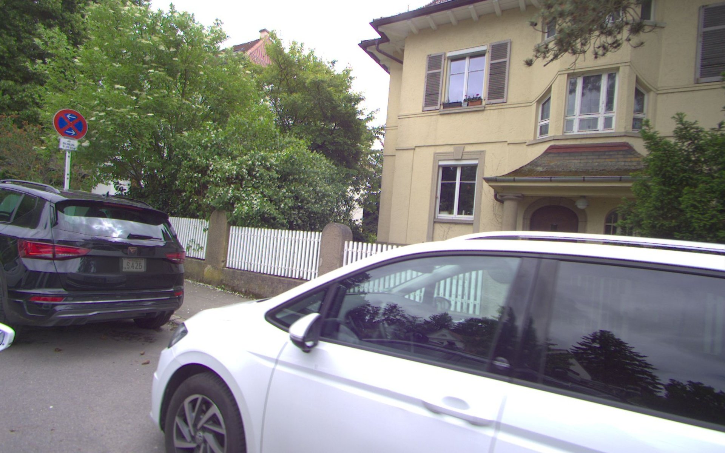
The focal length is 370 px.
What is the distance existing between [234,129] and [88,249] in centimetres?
503

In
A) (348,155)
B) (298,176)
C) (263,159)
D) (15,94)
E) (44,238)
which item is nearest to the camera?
(44,238)

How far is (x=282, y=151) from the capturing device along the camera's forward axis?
8003mm

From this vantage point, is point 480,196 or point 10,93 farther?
point 10,93

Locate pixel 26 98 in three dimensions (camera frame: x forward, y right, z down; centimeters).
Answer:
(1916, -1734, -682)

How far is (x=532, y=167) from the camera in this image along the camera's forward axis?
9367mm

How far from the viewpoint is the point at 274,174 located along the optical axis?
24.1 ft

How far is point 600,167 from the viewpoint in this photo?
8.64 m

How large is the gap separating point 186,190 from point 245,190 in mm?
1827

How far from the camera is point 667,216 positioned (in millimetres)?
5208

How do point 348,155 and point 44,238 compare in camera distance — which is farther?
point 348,155

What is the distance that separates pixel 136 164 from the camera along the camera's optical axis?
8.99 meters

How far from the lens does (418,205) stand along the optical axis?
12.0m

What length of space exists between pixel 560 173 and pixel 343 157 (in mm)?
7426

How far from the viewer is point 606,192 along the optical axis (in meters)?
8.33

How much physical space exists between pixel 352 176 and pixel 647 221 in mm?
9433

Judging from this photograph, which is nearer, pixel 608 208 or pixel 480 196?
pixel 608 208

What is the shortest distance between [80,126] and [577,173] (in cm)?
1093

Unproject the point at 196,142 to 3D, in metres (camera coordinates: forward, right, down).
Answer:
(9.50, -4.28, -2.30)

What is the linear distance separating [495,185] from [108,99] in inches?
345

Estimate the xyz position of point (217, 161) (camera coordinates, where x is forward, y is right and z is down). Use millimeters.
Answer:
(7798, -3064, -1517)

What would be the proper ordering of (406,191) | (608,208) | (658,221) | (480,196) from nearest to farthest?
(658,221) → (608,208) → (480,196) → (406,191)

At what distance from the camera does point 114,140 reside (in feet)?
25.0
